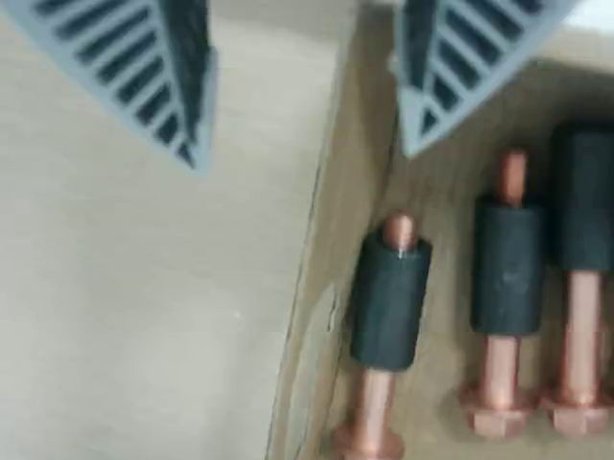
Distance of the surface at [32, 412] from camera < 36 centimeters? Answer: yes
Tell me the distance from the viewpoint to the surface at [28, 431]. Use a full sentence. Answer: The surface at [28, 431] is at a depth of 19.5 centimeters.
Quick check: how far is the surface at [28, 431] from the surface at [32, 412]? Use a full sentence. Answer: The estimated distance from the surface at [32, 412] to the surface at [28, 431] is 0.8 centimeters.
